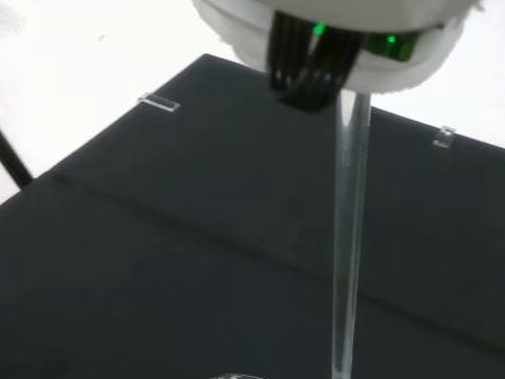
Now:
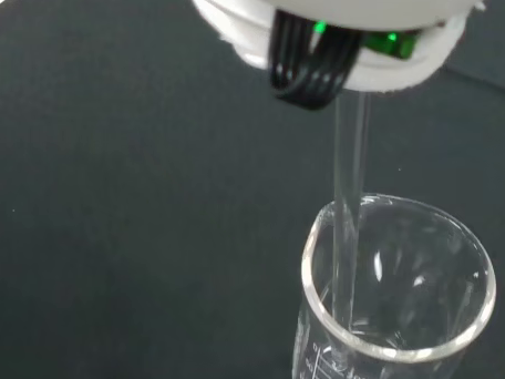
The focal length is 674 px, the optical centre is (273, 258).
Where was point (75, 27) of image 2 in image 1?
[29, 242]
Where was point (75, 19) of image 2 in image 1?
[29, 236]
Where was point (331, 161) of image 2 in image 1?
[219, 338]
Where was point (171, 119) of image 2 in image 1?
[102, 311]
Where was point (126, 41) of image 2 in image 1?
[68, 252]
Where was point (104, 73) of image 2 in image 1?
[51, 278]
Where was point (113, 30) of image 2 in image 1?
[58, 244]
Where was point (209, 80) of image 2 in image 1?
[130, 280]
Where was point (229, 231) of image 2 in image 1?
out of view
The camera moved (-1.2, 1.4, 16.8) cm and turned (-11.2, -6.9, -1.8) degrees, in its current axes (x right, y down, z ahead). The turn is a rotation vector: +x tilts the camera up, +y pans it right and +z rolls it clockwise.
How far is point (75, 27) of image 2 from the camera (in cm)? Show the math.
Match in image 1: (29, 242)
Lens distortion: small
With the camera's turn undone = (29, 242) rotated by (11.2, 6.9, 1.8) degrees = (115, 104)
Parallax in y = 104 - 27 = 77 px
Pixels from centre = 104 - 258 = -154 px
Depth = (focal length * move down - pixels from centre * move ahead) / parallax = (674 * 1.4 - (-154) * 16.8) / 77 = (943.6 - (-2587.2)) / 77 = 3530.8 / 77 = 45.9 cm
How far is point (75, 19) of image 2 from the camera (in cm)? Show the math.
Match in image 1: (29, 236)
Lens distortion: small
With the camera's turn undone = (29, 236) rotated by (11.2, 6.9, 1.8) degrees = (115, 98)
Parallax in y = 98 - 19 = 79 px
Pixels from centre = 98 - 258 = -160 px
Depth = (focal length * move down - pixels from centre * move ahead) / parallax = (674 * 1.4 - (-160) * 16.8) / 79 = (943.6 - (-2688)) / 79 = 3631.6 / 79 = 46.0 cm
